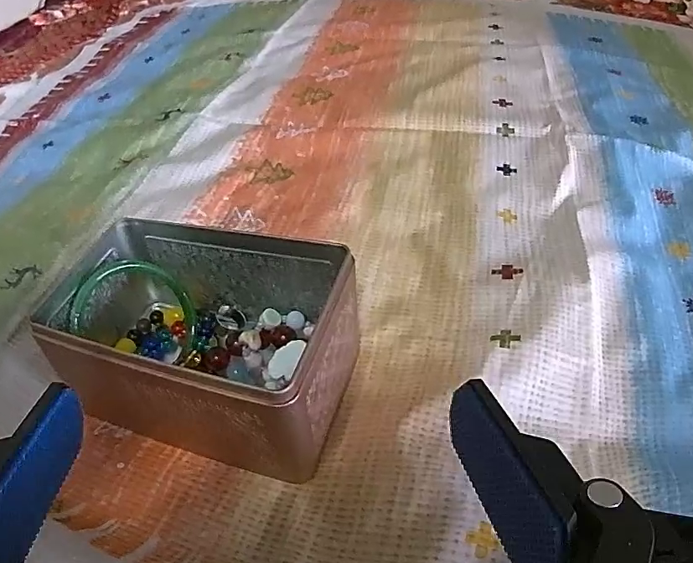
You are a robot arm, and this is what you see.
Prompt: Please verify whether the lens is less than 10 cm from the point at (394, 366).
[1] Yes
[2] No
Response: 2

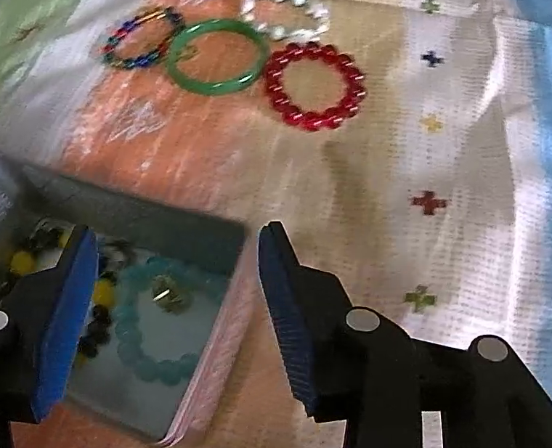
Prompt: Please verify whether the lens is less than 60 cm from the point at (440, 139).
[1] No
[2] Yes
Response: 2

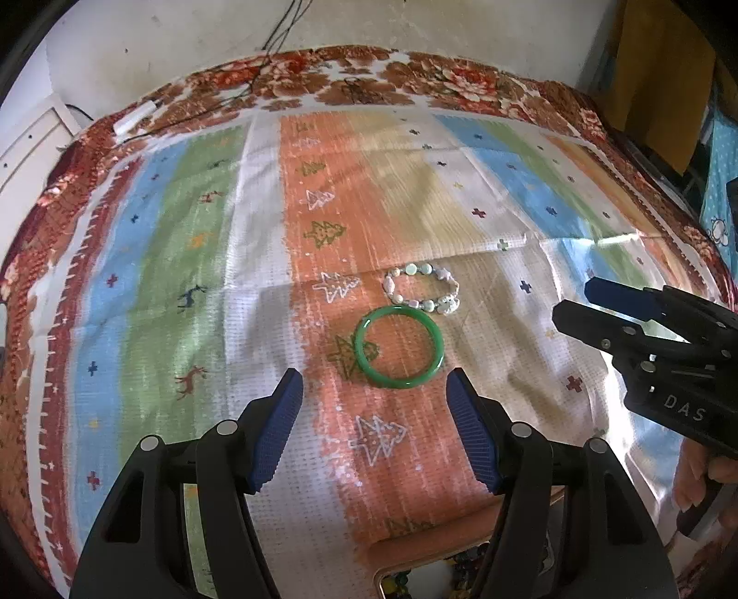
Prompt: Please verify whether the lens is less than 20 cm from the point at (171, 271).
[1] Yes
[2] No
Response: 2

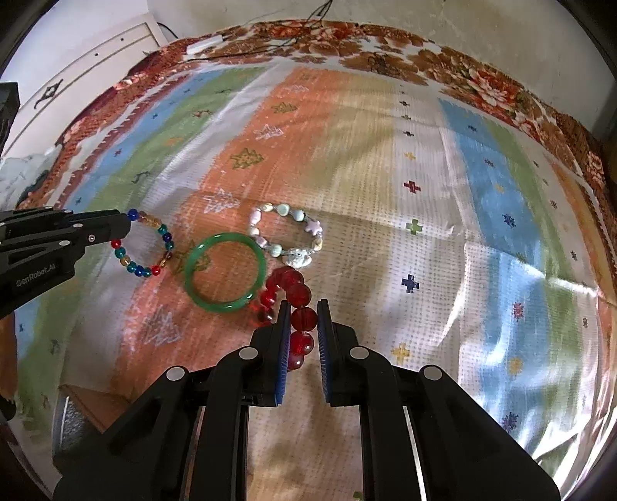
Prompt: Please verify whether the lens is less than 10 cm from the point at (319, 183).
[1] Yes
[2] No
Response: 2

